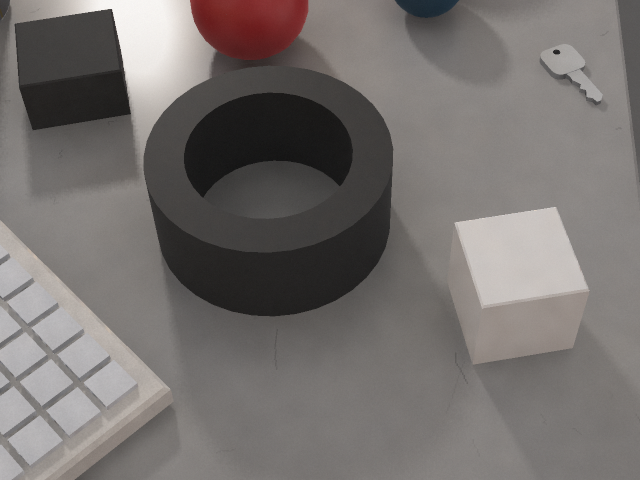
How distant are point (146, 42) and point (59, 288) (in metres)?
0.177

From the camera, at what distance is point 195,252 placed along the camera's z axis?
1.597 ft

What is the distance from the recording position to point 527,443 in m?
0.468

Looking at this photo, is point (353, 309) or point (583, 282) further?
point (353, 309)

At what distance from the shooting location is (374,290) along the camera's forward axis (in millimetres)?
517

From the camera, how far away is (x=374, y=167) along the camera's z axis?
49.9cm

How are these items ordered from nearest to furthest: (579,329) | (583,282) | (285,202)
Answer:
(583,282), (579,329), (285,202)

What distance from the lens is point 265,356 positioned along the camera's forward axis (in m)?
0.496

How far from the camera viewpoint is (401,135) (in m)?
0.575

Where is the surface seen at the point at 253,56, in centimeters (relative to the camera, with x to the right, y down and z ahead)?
(-3.5, -9.6, 59.1)

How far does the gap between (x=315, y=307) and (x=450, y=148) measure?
119 millimetres

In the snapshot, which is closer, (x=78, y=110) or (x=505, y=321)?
(x=505, y=321)

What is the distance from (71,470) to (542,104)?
0.991 feet

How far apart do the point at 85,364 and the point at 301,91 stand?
16.1 centimetres

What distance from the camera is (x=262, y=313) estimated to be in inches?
19.99

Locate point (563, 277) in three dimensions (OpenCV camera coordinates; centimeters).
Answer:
(10.0, 1.5, 46.4)

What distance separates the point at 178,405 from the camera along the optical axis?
1.582 ft

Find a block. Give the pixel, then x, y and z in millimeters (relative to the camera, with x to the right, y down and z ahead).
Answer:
(71,69), at (-124, -85, 563)
